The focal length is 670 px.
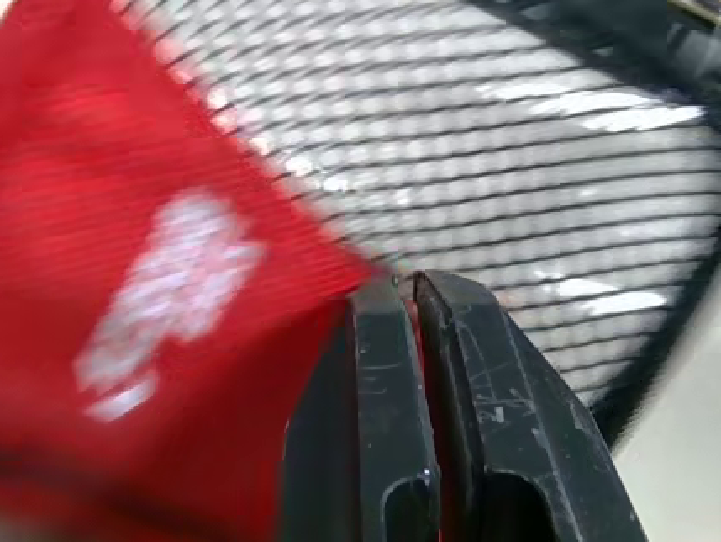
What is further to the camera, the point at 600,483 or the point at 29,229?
the point at 29,229

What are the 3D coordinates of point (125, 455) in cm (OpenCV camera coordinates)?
(-3.7, 2.9, 10.5)

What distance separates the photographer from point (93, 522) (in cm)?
10.6

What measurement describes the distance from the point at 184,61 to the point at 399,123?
34 millimetres

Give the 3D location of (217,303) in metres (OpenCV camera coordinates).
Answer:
(-0.021, 0.005, 0.099)

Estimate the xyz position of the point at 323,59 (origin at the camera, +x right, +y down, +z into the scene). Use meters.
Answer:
(-0.006, -0.032, 0.097)

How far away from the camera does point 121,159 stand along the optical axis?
0.097m

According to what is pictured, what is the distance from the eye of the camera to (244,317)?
9.8 centimetres

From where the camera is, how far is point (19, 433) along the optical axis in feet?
0.348

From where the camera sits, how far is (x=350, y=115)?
0.325 feet

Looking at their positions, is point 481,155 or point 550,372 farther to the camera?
point 481,155

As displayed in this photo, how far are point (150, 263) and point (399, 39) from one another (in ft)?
0.164

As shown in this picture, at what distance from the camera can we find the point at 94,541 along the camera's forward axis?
0.347ft

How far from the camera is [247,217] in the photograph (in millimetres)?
102

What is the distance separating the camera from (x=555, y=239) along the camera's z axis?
0.106 metres

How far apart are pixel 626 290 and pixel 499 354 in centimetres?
4.4

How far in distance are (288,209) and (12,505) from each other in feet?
0.212

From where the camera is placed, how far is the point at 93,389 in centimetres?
10.3

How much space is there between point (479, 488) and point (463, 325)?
1.9 cm
